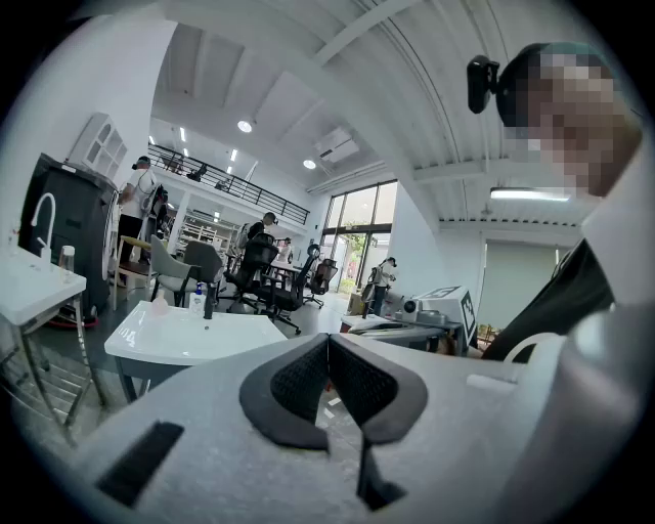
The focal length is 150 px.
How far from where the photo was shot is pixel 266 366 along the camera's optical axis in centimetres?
6.1

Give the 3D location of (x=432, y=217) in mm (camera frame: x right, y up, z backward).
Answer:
(2174, 837, -2778)

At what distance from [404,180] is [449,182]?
0.828m

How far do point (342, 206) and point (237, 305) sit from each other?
5.744 meters

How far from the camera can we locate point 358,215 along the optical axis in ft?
18.713

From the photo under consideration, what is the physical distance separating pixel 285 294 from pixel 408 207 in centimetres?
400.8

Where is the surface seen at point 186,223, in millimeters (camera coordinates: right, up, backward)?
(-5522, 1351, -4758)

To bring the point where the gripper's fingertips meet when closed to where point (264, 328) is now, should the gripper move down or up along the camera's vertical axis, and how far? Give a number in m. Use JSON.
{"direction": "down", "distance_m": 0.326}

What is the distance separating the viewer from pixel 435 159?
5.278ft

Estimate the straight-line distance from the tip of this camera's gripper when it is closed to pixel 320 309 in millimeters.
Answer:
3562

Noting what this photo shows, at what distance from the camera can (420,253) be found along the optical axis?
3.463 metres

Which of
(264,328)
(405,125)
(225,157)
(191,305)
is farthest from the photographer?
(225,157)

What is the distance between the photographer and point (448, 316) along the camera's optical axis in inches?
6.29

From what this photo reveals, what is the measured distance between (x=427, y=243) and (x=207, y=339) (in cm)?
417.9

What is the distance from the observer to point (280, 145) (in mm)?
5522

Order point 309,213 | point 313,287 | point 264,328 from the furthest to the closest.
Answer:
point 309,213 > point 313,287 > point 264,328

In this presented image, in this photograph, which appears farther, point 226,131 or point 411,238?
point 226,131

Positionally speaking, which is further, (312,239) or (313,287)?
(312,239)

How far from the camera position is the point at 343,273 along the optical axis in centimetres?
562.3

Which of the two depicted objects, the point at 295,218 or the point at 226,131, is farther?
the point at 295,218

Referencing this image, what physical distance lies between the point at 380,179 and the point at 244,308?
5771 mm

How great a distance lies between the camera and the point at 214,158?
4743 mm

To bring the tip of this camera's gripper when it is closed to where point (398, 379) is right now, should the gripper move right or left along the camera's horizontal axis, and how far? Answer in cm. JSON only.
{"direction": "right", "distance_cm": 2.2}

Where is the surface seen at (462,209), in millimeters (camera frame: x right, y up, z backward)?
(2706, 978, -2439)

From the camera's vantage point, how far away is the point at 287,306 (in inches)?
65.92

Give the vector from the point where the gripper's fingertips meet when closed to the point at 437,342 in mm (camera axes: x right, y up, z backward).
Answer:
(122, -46, -36)

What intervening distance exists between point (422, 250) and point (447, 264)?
0.707 meters
